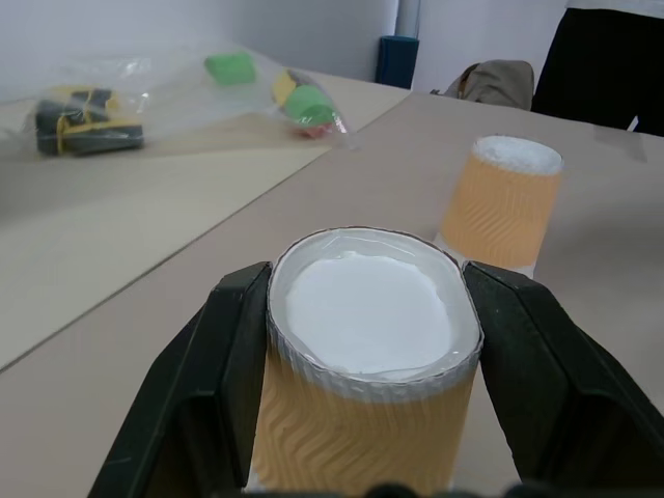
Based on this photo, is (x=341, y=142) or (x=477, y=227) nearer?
(x=477, y=227)

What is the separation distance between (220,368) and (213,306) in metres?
0.016

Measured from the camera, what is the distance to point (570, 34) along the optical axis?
0.849 meters

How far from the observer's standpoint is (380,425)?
0.267ft

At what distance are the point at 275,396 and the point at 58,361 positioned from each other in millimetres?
171

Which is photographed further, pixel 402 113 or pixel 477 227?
pixel 402 113

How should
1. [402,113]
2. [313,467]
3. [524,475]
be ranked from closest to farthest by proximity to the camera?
[524,475] < [313,467] < [402,113]

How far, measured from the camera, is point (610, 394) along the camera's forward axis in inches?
2.37

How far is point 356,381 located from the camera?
0.077m

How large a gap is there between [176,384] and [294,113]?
1.408 feet

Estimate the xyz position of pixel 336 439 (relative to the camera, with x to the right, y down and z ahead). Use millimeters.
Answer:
(1, 39, 85)

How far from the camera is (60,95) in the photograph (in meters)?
0.430

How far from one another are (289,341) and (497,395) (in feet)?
0.142

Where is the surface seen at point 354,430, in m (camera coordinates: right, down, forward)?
(0.005, 0.036, 0.083)

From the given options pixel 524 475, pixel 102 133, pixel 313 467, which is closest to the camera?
pixel 524 475

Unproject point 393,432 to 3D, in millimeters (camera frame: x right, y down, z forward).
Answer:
(13, 37, 82)

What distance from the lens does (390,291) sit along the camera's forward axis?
10.2 cm

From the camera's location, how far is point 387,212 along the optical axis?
351mm

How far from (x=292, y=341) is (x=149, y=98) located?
480 mm

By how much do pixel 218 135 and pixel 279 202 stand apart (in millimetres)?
138

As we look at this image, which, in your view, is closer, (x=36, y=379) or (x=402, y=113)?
(x=36, y=379)

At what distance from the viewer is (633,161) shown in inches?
19.57

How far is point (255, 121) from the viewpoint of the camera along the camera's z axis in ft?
1.463
